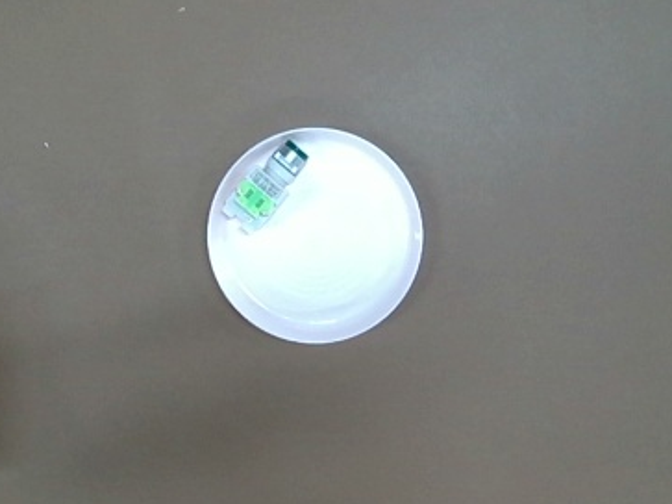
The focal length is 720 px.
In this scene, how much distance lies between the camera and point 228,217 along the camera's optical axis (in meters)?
0.619

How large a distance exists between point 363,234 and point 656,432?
31.7 cm

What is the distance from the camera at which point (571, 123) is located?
2.039 feet

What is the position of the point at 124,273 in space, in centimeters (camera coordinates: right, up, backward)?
(-19.0, -1.9, -63.7)

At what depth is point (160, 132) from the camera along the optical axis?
62.6 centimetres

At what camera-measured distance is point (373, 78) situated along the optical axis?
0.620 meters

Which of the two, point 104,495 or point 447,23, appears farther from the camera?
point 104,495

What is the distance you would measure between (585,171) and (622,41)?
11.0 centimetres

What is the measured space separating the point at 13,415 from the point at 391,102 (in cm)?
44.8

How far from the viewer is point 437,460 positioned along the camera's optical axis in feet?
2.127

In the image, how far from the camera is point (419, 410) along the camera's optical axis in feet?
2.114

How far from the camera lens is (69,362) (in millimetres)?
644

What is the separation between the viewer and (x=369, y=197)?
0.627 metres

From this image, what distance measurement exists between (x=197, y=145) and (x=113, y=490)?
1.083 ft

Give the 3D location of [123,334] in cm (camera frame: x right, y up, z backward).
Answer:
(-19.4, -7.5, -64.2)

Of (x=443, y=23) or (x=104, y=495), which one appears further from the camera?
(x=104, y=495)

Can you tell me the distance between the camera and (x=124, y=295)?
2.095 feet

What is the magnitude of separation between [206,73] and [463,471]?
42.2 centimetres

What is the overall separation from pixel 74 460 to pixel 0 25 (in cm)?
39.7

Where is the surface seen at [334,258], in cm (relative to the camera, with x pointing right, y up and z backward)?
(-0.2, -0.6, -63.3)
